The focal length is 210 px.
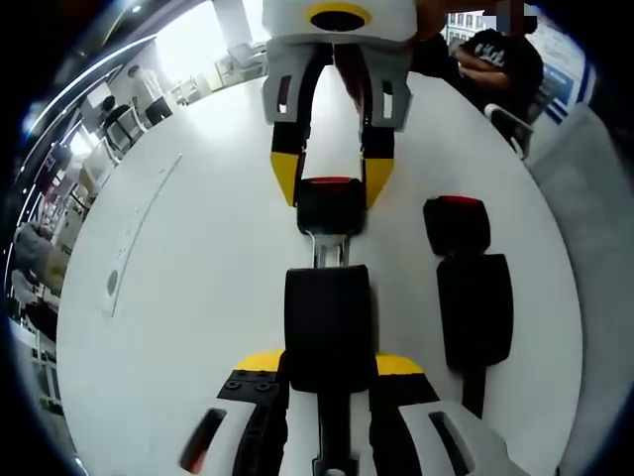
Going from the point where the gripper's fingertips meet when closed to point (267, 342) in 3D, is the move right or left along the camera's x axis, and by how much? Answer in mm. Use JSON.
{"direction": "left", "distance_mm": 44}

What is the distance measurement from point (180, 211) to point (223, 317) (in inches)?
5.90

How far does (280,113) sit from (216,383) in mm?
199

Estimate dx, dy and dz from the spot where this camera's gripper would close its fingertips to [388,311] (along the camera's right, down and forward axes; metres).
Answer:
(0.037, -0.019, 0.016)

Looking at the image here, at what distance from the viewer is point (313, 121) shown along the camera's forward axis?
251 mm

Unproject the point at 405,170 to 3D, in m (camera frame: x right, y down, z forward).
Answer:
(0.078, -0.082, 0.188)

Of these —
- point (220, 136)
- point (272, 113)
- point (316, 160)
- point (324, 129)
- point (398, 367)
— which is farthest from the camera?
point (220, 136)

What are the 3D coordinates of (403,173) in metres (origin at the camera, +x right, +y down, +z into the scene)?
(0.075, -0.078, 0.186)

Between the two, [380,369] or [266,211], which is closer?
[380,369]

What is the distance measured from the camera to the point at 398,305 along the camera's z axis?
13.3cm

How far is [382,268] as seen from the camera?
0.478 feet

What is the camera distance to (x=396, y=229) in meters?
0.159

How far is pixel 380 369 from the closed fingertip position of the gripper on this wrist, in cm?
3.9

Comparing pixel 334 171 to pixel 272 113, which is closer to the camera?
pixel 272 113

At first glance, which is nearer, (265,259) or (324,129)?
(265,259)

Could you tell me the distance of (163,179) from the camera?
0.820 ft

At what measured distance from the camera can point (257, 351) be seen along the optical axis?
0.128m

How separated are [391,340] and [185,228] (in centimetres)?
22.1

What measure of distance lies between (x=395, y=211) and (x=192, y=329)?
19.6cm

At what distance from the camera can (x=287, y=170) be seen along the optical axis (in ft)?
0.467

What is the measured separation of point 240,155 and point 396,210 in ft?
0.670

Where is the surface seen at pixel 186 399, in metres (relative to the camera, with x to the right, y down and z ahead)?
(-0.115, 0.120, 0.111)

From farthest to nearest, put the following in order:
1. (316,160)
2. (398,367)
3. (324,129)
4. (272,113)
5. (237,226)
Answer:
(324,129), (316,160), (237,226), (272,113), (398,367)

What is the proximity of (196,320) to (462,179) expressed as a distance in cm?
28.3

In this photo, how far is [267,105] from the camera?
114mm

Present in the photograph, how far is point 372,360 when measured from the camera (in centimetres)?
9.3

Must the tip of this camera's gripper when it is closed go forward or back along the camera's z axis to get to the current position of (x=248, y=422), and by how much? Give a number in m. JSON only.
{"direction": "back", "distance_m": 0.070}
